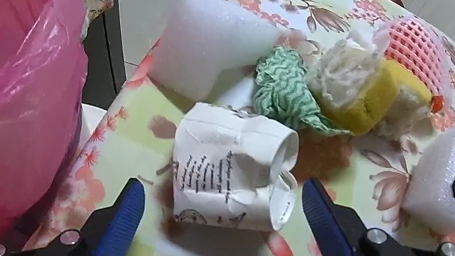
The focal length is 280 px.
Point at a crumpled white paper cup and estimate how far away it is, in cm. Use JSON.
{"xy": [234, 172], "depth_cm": 12.3}
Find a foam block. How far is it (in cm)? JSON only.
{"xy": [447, 172], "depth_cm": 14.2}
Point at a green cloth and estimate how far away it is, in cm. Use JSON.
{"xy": [282, 87], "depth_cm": 17.6}
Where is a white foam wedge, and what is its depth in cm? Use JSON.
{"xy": [211, 42], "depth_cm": 17.3}
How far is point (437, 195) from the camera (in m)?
0.146
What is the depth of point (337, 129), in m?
0.155
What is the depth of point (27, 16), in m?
0.199
